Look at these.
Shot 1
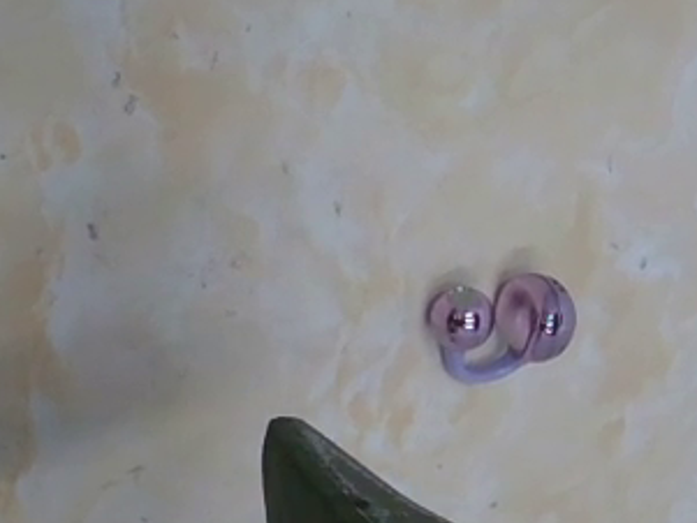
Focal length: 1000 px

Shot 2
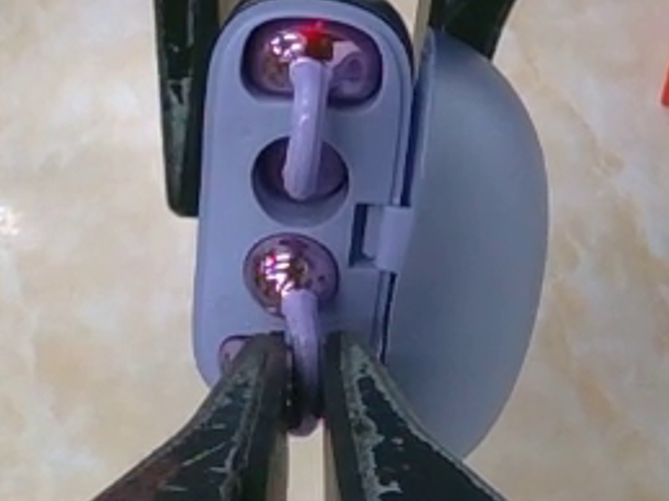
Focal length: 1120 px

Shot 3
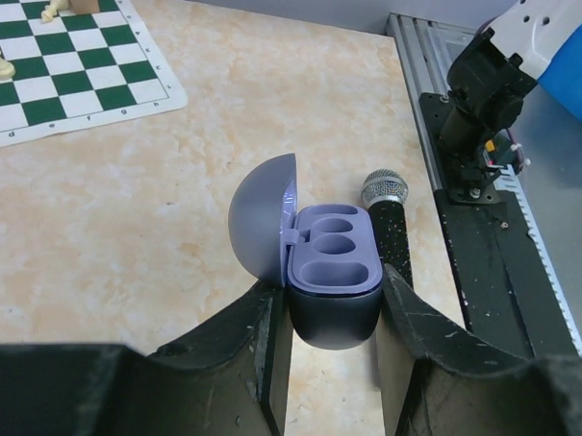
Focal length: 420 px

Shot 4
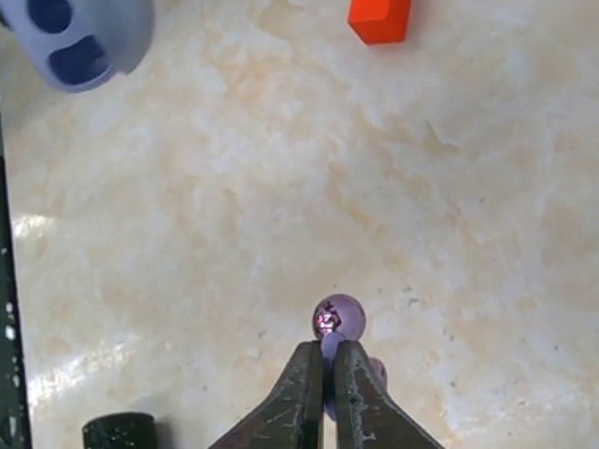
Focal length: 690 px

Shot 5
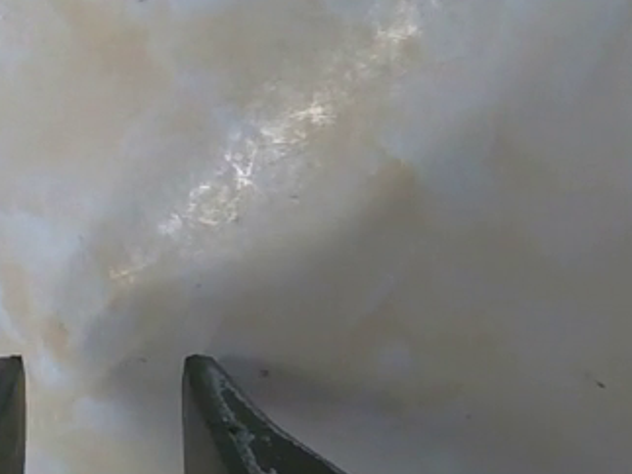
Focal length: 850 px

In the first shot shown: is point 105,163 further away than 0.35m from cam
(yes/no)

no

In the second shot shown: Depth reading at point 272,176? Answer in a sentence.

It's roughly 0.151m from the lens.

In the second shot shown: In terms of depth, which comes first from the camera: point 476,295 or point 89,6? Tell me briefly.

Point 476,295, by the look of it.

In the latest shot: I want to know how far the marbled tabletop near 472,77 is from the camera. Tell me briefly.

Roughly 0.129m from the viewpoint.

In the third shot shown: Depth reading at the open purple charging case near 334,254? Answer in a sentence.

I'd say 0.120m.

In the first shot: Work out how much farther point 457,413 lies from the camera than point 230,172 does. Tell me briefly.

0.053m.

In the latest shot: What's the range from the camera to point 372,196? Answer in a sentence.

The camera is 0.136m from point 372,196.

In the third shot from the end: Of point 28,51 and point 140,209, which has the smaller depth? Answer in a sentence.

The closer one is point 140,209.

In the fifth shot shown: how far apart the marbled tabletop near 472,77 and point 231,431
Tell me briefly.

Around 0.062m, point to point.

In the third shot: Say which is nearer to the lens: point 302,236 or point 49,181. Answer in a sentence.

I'd say point 302,236.

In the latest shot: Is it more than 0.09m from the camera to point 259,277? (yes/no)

yes

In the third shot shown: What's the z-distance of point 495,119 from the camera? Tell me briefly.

Roughly 0.443m from the viewpoint.

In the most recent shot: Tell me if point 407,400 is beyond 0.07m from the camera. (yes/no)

yes

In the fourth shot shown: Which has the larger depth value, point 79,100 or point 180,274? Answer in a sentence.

Point 79,100 is further.

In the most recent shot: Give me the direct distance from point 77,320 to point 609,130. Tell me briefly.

Best guess: 0.094m.

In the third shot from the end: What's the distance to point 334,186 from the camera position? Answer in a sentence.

It's about 0.484m away.

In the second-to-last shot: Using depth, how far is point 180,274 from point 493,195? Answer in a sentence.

That's roughly 0.193m.

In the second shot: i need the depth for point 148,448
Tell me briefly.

0.359m or so.

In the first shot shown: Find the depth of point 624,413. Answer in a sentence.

That's 0.269m.

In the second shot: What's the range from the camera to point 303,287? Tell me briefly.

About 0.149m from the camera.

